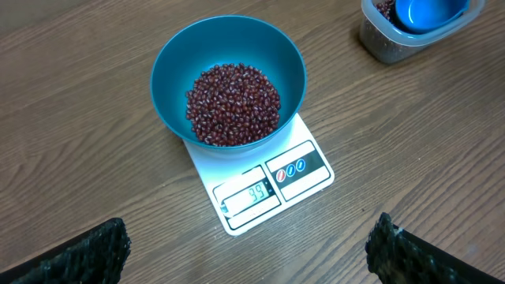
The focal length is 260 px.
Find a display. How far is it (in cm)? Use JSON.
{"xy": [252, 193], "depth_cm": 31.7}
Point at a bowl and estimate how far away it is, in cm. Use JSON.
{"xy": [170, 71], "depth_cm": 30.7}
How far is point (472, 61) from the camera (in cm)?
40.6
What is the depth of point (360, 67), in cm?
40.4
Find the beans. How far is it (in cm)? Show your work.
Position in the image: (233, 102)
Opposite edges: (187, 104), (280, 104)
Span in the image = 280 - 187 = 93 px
Real span ≈ 11.9 cm
Distance from the camera = focal length · real span / span in the image = 260 · 11.9 / 93 = 33.3 cm
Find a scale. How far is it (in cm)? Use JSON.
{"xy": [296, 170], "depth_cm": 32.6}
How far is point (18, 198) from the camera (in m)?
0.334
